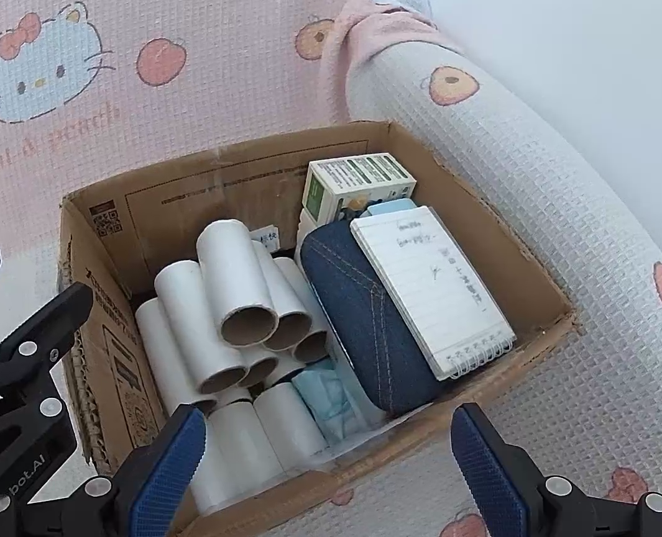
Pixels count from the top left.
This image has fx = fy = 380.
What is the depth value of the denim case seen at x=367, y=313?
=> Roughly 26.5 cm
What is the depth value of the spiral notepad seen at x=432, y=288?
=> Roughly 26.3 cm
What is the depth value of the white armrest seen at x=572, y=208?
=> Roughly 25.5 cm
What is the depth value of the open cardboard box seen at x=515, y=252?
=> Roughly 26.7 cm
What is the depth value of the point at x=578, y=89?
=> Roughly 32.8 cm
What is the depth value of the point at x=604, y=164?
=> Roughly 32.7 cm
